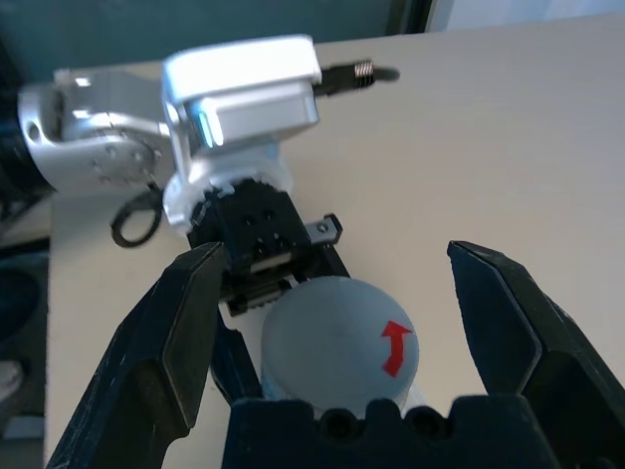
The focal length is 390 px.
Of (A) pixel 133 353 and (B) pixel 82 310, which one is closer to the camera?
(A) pixel 133 353

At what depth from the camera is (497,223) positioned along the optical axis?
42.5cm

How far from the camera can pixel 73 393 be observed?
0.879 ft

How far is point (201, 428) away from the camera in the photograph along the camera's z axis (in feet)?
0.858

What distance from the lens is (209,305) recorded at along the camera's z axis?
0.107m

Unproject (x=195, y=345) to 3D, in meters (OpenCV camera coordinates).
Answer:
(-0.028, 0.027, 0.095)

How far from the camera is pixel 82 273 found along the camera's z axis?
342mm

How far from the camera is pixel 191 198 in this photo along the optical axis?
0.570 feet

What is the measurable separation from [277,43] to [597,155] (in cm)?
55.4

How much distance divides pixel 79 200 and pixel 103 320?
0.522ft

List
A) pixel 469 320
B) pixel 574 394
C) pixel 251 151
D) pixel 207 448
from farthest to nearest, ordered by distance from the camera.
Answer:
pixel 207 448
pixel 251 151
pixel 469 320
pixel 574 394

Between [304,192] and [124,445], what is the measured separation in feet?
1.251

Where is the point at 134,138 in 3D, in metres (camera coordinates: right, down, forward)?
(-0.090, -0.049, 0.197)

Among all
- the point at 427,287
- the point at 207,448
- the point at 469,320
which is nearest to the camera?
the point at 469,320

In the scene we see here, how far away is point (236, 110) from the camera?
0.477 ft

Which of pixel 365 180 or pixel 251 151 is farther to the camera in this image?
pixel 365 180

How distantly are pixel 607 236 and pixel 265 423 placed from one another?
0.489m

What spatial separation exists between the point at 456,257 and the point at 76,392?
278mm

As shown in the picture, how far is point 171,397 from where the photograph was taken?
0.262ft

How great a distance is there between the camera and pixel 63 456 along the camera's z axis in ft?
0.202

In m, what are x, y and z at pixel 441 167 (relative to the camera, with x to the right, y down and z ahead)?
(0.161, -0.083, 0.488)

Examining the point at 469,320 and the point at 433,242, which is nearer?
the point at 469,320

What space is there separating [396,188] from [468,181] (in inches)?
3.62
